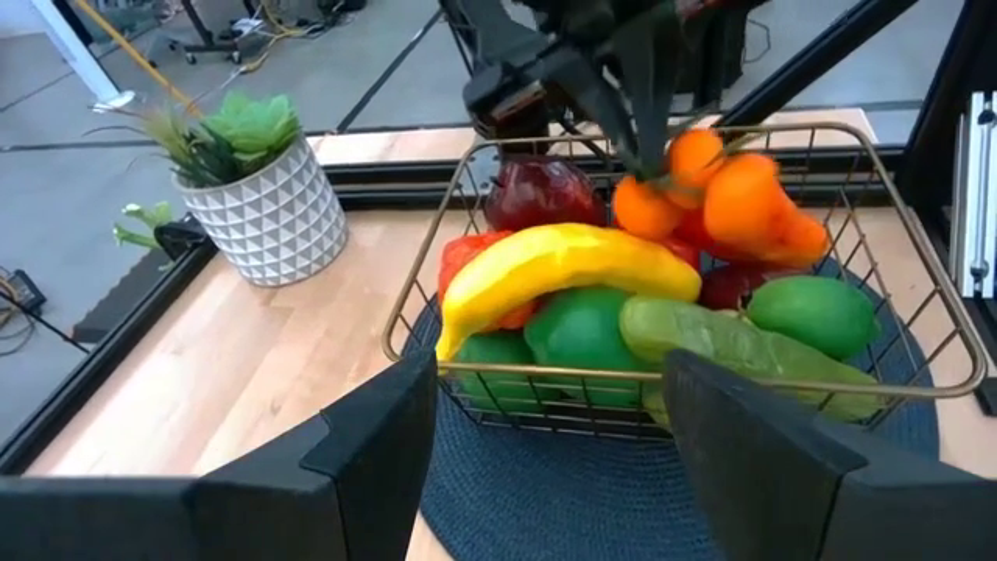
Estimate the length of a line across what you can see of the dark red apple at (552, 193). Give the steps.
Actual span ≈ 7.6 cm
Edge pixels: (489, 193), (595, 193)
Span in the image = 595 - 489 = 106 px
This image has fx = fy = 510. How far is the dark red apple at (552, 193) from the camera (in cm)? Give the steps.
Depth = focal length * actual span / span in the image = 510 * 7.6 / 106 = 36.6 cm
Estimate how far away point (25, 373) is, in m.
1.81
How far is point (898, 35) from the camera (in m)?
2.48
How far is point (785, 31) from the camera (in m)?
2.67
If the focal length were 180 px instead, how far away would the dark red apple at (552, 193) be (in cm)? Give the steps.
Depth = focal length * actual span / span in the image = 180 * 7.6 / 106 = 12.9 cm
